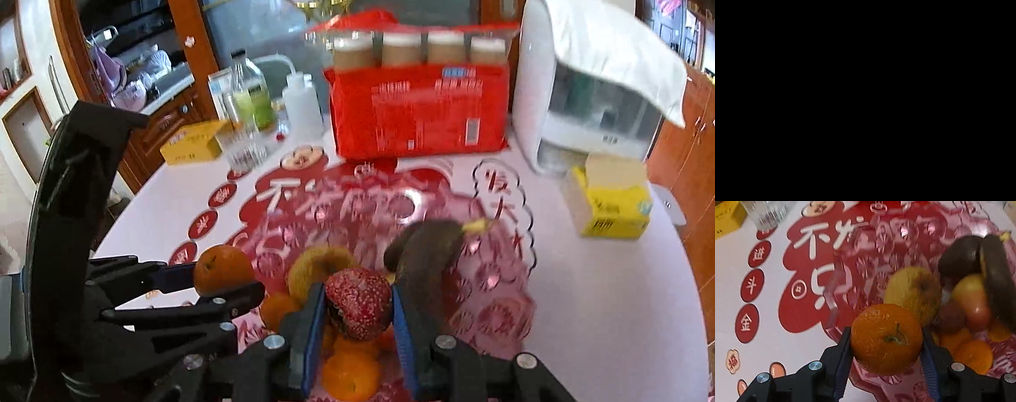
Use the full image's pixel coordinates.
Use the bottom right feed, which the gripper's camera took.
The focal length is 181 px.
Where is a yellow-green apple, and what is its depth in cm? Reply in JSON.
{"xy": [914, 290], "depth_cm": 17.2}
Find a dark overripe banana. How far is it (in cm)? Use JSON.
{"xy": [997, 275], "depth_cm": 15.4}
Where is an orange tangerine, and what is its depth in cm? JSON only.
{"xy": [886, 340], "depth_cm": 8.9}
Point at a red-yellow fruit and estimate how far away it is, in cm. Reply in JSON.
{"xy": [973, 299], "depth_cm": 17.8}
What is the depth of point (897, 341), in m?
0.089
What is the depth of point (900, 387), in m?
0.142
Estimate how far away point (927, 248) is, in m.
0.258
